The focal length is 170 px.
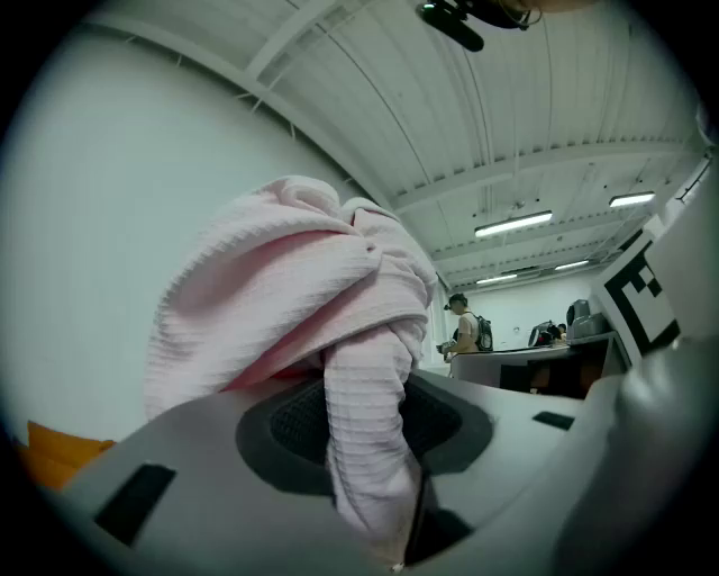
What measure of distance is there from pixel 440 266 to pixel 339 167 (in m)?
3.133

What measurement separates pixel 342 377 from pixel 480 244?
3740 mm

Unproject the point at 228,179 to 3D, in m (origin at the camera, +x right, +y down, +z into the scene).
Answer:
(-0.660, -0.539, 0.635)

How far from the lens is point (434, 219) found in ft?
7.673

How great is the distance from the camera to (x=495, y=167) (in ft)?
4.155

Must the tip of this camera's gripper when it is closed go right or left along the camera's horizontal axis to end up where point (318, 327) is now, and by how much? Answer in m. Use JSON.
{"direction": "left", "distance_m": 0.030}

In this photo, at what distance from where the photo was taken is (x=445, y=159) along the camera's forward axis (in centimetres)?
137.3

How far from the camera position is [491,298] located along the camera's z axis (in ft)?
12.801

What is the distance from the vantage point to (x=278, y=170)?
88.7cm

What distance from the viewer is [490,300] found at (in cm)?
391.8

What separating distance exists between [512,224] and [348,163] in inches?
85.96

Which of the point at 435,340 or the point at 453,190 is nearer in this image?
the point at 453,190

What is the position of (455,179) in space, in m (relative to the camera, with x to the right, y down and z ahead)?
(1.035, -1.176, 1.526)

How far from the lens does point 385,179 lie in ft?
5.524

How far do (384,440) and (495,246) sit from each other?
3.751 m

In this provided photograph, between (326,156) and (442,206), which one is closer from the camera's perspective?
(326,156)

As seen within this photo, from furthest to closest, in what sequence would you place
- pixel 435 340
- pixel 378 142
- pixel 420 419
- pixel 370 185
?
pixel 435 340 → pixel 370 185 → pixel 378 142 → pixel 420 419

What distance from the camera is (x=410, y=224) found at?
2.438 m

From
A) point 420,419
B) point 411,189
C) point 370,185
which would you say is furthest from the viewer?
point 411,189

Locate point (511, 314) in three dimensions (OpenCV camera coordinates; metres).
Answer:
(3.957, 0.716, 3.551)

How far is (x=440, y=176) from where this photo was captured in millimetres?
1588

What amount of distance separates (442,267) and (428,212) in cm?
197.7

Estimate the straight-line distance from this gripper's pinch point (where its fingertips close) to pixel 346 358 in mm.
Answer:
40

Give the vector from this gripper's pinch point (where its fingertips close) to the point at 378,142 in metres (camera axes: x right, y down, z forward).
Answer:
(0.148, -1.359, 1.140)

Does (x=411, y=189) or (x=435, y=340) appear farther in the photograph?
(x=435, y=340)

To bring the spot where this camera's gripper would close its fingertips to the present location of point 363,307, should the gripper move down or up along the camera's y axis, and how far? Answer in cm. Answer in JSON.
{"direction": "up", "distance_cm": 4.2}
